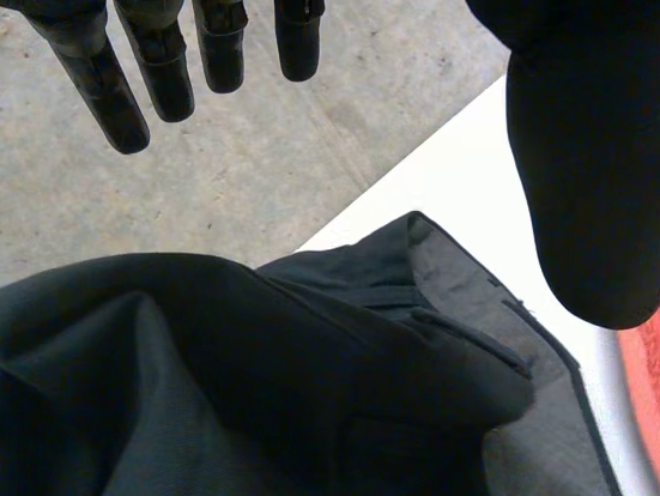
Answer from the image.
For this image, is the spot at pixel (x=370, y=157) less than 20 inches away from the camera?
no
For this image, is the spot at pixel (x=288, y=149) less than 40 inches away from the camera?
yes
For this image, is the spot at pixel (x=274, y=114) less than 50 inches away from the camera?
yes
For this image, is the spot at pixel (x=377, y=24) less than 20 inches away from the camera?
no
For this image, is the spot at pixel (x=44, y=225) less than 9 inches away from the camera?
no
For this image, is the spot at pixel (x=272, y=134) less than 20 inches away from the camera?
no
